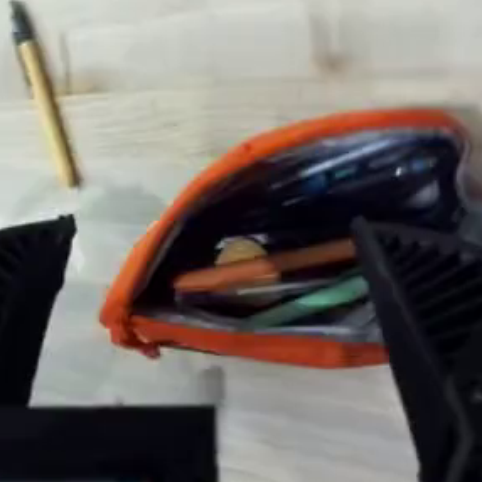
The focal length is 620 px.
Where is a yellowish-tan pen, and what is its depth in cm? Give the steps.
Position in the image: (44, 90)
Edge pixels: (12, 0), (75, 187)
Apparent size = √((75 − 12)² + (187 − 0)²) = 197 px
Physical size ≈ 14.9 cm
Depth = focal length × physical size / apparent size = 620 × 14.9 / 197 = 46.9 cm
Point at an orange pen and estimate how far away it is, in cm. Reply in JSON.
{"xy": [263, 270], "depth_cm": 33.4}
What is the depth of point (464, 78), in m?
0.317
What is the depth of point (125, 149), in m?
0.427
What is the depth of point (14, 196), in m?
0.483
